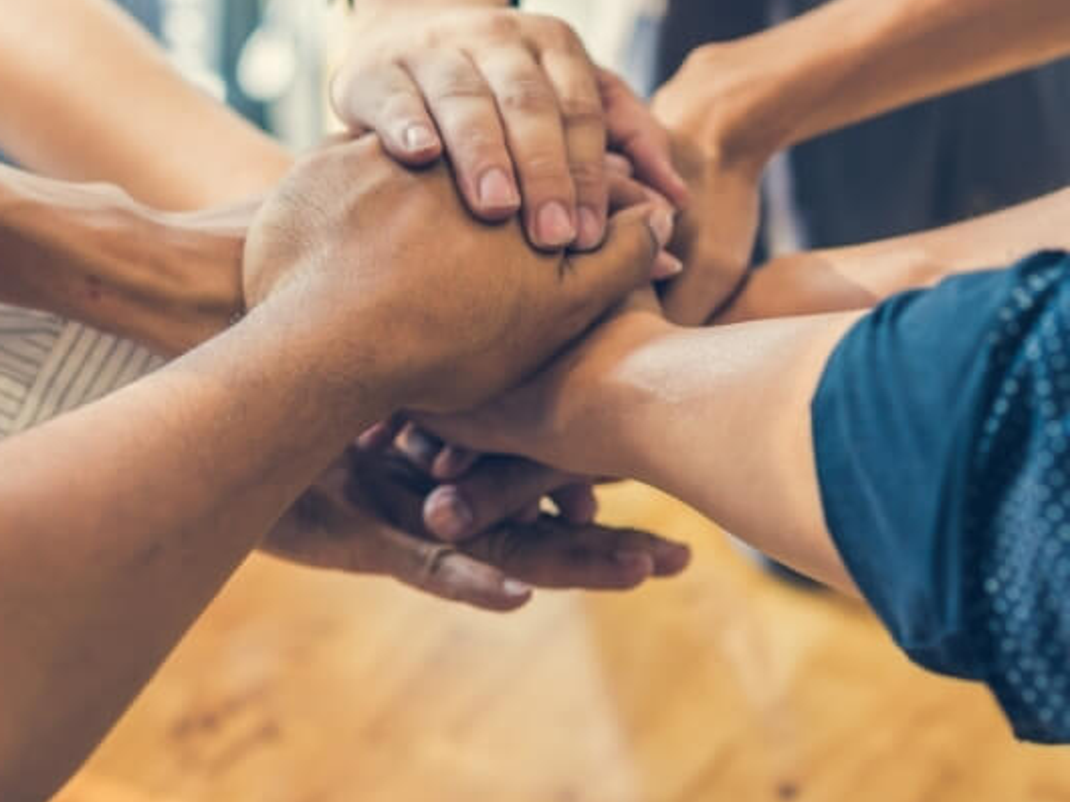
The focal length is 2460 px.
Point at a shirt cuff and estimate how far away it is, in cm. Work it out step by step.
Pixel: (909, 457)
Edges: (905, 651), (913, 291)
Size in pixels = √((913 − 905)² + (651 − 291)²) = 360 px
Physical size ≈ 11.5 cm
Distance = focal length × physical size ÷ size in pixels = 2460 × 11.5 ÷ 360 = 78.6 cm
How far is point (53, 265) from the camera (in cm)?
100.8
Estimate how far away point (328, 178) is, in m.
1.034
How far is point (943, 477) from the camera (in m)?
0.772
